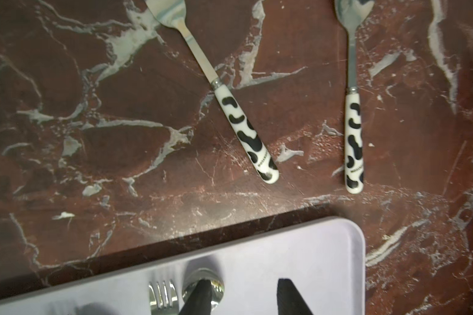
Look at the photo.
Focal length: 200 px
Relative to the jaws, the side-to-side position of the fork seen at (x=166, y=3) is 5.2 centimetres to the left.
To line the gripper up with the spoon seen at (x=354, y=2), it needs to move 8.2 centimetres to the right.
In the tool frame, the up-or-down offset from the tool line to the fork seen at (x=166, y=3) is 12.0 centimetres up.
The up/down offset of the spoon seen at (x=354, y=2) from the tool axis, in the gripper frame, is 12.4 centimetres up.
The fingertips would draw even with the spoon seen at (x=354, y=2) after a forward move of 12.5 centimetres.
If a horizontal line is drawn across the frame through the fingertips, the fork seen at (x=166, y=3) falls above it.
